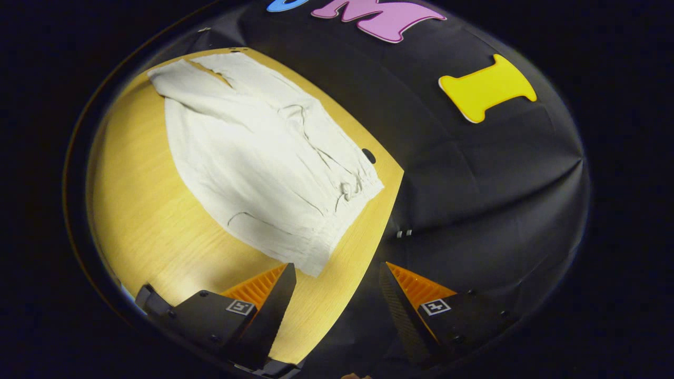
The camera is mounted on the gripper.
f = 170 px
How far back from the lens is the surface at x=403, y=183? 57.1 cm
How far back from the lens is the surface at x=435, y=178? 47.7 cm
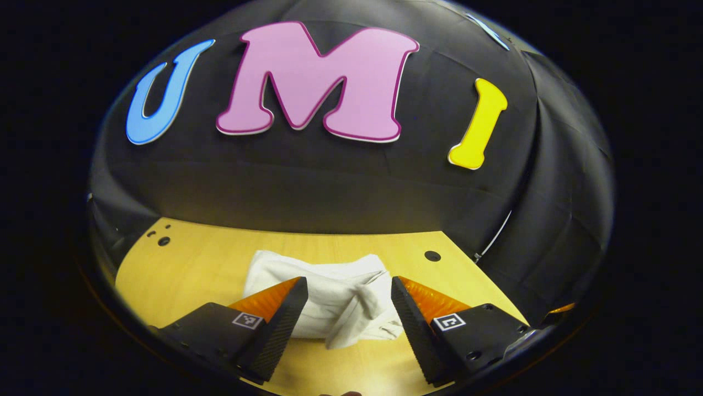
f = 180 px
How far back from the lens is the surface at x=404, y=265? 43.6 cm
How far back from the lens is the surface at x=389, y=221? 51.6 cm
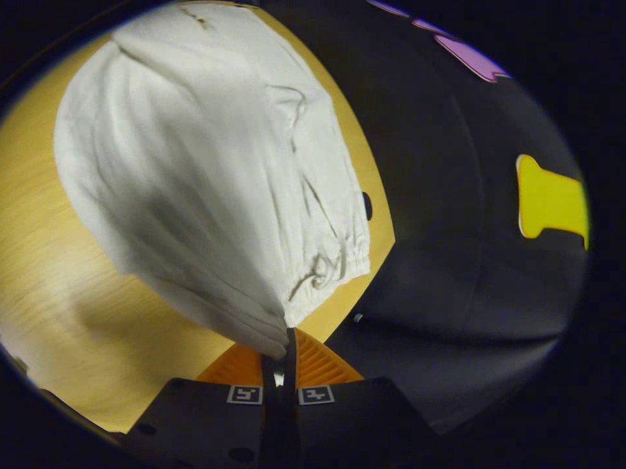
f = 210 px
How far back from the lens is the surface at x=161, y=223? 10.4 cm
How far back from the lens is the surface at x=137, y=157? 8.9 cm
